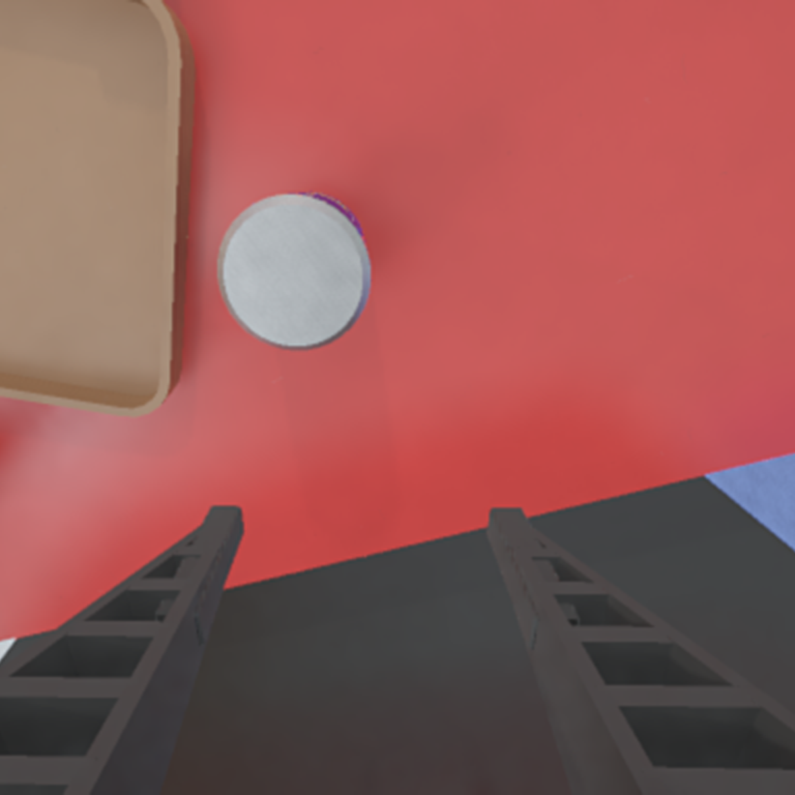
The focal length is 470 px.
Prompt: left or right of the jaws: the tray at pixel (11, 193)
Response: To line up with the tray, the gripper must shift left.

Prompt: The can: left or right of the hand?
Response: To grasp the can, the jaws have to slide left.

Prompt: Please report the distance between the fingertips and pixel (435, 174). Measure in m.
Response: Measured from the fingertips, pixel (435, 174) is 0.257 metres away.

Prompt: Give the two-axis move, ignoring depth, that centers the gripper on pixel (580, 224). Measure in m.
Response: Getting the TCP in line with pixel (580, 224) takes 0.145 metres to the right and 0.066 metres up.

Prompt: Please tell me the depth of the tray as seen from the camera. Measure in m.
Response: The tray has a depth from the camera of 0.306 metres.

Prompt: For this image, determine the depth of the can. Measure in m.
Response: The range from the camera to the can is 0.222 metres.

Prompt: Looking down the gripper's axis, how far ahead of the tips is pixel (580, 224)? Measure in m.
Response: Along the gripper's pointing direction, pixel (580, 224) lies ahead of the fingertips by 0.237 metres.

